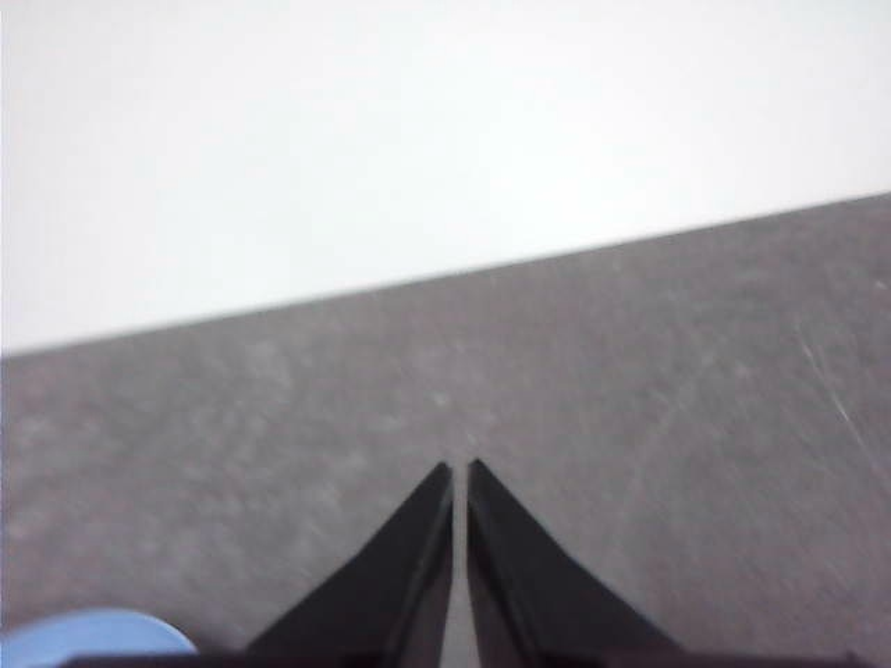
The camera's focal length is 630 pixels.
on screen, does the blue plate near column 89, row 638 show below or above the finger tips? below
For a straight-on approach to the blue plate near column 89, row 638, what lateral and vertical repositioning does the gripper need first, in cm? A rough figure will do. left by 20cm, down by 20cm
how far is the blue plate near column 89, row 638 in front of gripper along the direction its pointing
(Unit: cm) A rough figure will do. 15cm
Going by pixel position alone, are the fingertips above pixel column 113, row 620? yes
